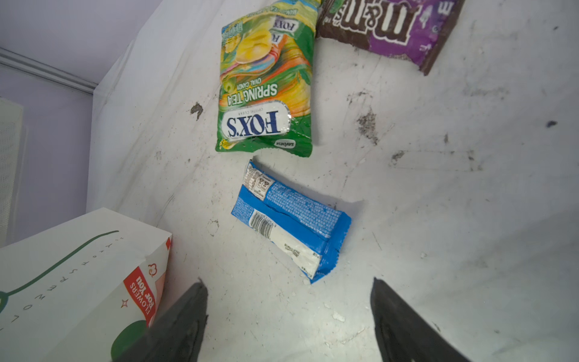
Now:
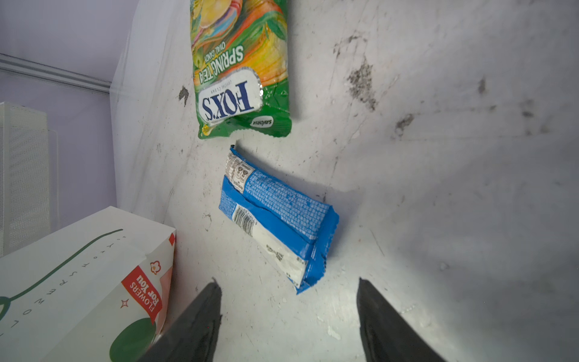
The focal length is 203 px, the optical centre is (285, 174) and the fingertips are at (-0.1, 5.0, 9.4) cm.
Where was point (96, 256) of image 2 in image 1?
[95, 255]
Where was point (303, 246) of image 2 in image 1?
[320, 243]
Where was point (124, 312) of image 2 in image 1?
[124, 312]
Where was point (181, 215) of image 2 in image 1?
[181, 221]
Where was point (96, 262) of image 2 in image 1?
[96, 261]
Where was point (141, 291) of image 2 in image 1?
[139, 292]
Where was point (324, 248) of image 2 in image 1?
[338, 244]
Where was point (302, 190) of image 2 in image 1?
[316, 199]
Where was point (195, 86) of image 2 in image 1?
[221, 106]
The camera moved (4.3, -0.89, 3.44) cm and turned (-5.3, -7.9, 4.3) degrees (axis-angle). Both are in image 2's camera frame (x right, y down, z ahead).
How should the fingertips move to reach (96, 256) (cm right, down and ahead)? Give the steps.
In image 1: (95, 255)
Lens distortion: small
Corrected for the turn = (95, 255) rotated by (5.3, 7.9, -4.3) degrees = (151, 238)
Shift in x = 151 - 96 = 55 px
Pixels from centre = 151 - 285 = -134 px
Depth = (focal length * move right - pixels from centre * move ahead) / shift = (203 * 4.3 - (-134) * 3.44) / 55 = (872.9 - (-460.96)) / 55 = 1333.86 / 55 = 24.3 cm
Right of the camera ~ -22.8 cm
Down from the camera ~ 9.2 cm
Offset = (right, down, depth) - fingertips = (-22.8, 9.2, 24.3) - (-0.1, 5.0, 9.4) = (-22.7, 4.2, 14.9) cm
Between the fingers? no
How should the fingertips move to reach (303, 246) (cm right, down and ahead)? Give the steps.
In image 1: (320, 243)
Lens distortion: small
Corrected for the turn = (320, 243) rotated by (5.3, 7.9, -4.3) degrees = (353, 221)
Shift in x = 353 - 303 = 50 px
Pixels from centre = 353 - 285 = 68 px
Depth = (focal length * move right - pixels from centre * move ahead) / shift = (203 * 4.3 - 68 * 3.44) / 50 = (872.9 - 233.92) / 50 = 638.98 / 50 = 12.8 cm
Right of the camera ~ 1.1 cm
Down from the camera ~ 4.2 cm
Offset = (right, down, depth) - fingertips = (1.1, 4.2, 12.8) - (-0.1, 5.0, 9.4) = (1.2, -0.8, 3.4) cm
Between the fingers? no
